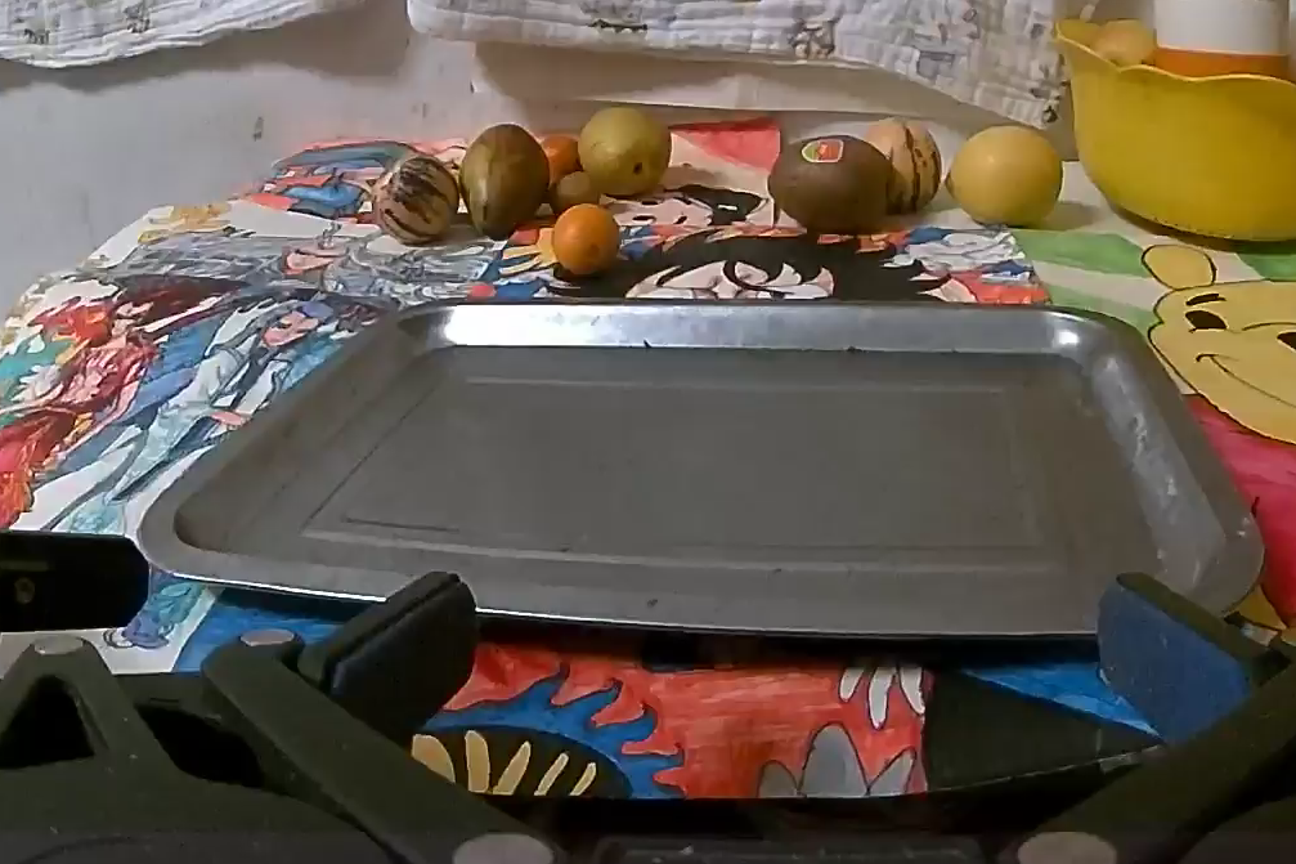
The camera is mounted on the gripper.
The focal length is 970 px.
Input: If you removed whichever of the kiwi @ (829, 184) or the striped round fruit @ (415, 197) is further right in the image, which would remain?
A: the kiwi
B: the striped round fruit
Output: B
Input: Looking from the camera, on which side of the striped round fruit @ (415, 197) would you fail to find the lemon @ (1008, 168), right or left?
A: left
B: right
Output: A
